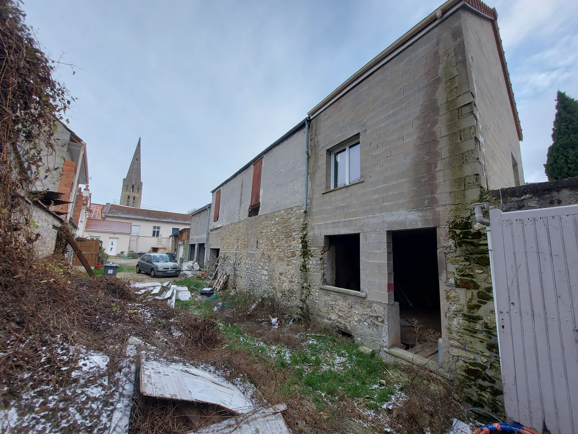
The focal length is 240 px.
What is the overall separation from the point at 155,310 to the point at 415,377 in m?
5.13

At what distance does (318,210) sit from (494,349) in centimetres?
452

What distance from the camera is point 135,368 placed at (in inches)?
102

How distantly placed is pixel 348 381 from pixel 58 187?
33.3ft

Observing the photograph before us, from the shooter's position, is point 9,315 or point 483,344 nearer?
point 9,315

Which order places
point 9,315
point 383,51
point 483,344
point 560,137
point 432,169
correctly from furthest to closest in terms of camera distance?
point 560,137 > point 383,51 > point 432,169 > point 483,344 > point 9,315

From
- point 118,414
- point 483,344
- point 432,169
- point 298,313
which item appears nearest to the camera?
point 118,414

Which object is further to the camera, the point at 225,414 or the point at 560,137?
the point at 560,137

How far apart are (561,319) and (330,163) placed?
541 centimetres

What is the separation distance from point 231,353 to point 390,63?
6595 millimetres

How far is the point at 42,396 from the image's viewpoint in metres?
1.97

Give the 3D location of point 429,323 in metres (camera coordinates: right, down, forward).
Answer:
(3.62, 2.75, 6.27)

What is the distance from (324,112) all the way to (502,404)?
7.04 metres

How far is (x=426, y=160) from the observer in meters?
4.42

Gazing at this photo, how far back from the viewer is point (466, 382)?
11.5 feet

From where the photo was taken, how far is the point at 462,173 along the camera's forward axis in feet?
12.8

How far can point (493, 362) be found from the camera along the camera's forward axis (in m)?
3.30

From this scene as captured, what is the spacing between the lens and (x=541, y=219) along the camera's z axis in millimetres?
2430

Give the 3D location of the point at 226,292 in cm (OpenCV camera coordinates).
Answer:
(-296, 354, 1147)

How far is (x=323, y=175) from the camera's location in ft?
22.6

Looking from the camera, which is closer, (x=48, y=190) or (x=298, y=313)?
(x=48, y=190)

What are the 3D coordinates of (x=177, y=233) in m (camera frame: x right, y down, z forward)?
(-12.43, 1.83, 27.05)

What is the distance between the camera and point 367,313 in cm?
512
